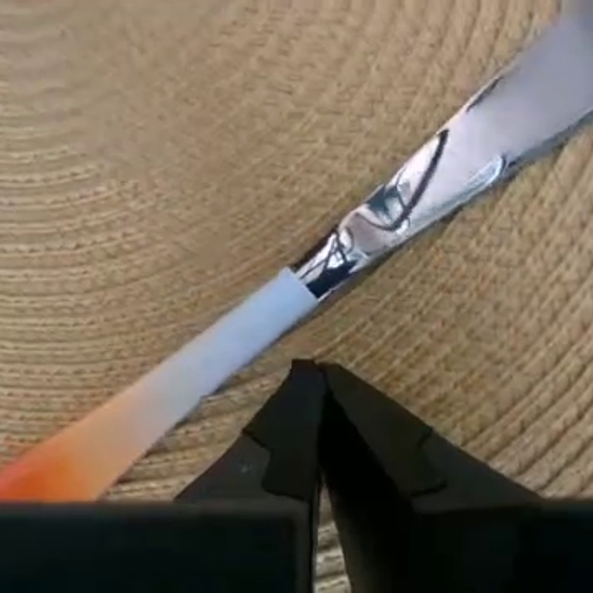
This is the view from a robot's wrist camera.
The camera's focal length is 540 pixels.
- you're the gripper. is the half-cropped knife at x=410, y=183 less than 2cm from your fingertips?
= no
